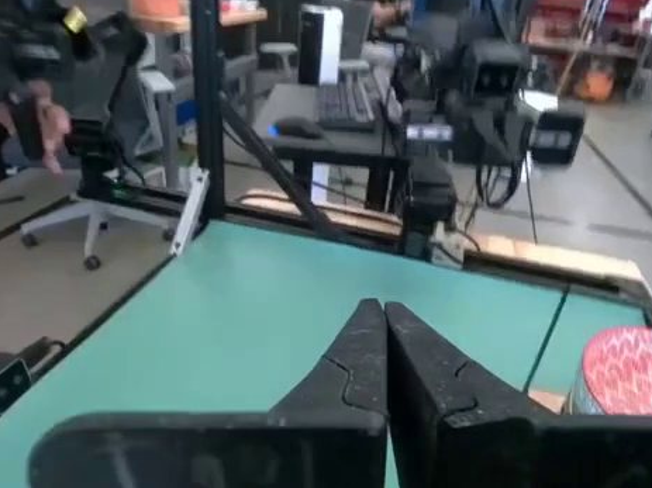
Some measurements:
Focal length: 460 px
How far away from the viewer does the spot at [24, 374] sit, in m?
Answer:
~0.494 m
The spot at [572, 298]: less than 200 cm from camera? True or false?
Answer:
true
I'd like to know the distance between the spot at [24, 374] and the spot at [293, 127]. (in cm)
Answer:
~90.9 cm
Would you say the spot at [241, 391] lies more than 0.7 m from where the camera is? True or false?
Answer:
false
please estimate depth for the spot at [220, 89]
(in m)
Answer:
~0.720 m
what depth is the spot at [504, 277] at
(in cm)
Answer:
~77.1 cm
